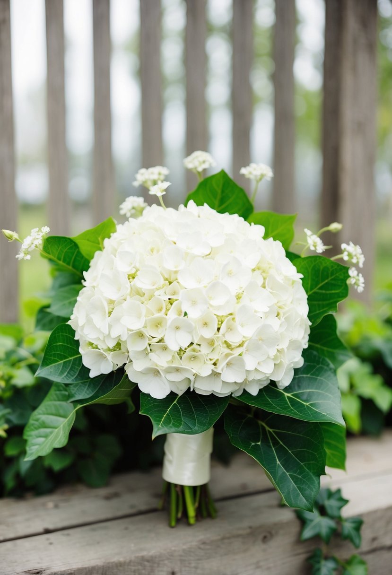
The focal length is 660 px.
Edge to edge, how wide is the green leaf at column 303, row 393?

2.6in or so.

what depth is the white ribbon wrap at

I'd estimate 27.4in.

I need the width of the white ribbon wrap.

Roughly 2.1in.

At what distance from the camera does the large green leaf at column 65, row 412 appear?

Close to 27.3in.

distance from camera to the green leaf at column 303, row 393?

Maybe 25.9in.

